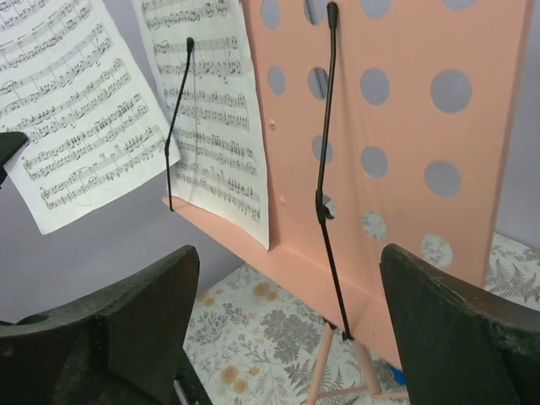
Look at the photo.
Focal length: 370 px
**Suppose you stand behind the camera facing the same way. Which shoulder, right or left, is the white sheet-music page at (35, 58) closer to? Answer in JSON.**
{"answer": "left"}

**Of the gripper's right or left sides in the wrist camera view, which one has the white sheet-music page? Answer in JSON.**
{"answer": "left"}

